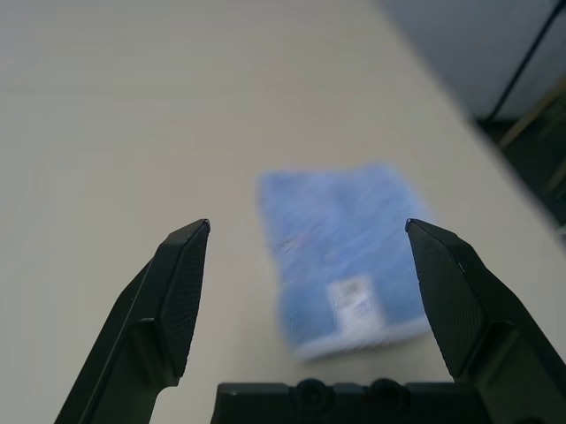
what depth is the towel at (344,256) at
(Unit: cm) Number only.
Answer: 30.3
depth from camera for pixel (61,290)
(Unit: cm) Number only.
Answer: 25.2
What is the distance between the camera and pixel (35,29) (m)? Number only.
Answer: 0.525
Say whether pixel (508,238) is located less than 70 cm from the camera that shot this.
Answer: Yes
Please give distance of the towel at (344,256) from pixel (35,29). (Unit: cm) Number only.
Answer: 57.5
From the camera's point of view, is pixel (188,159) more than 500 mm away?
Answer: No
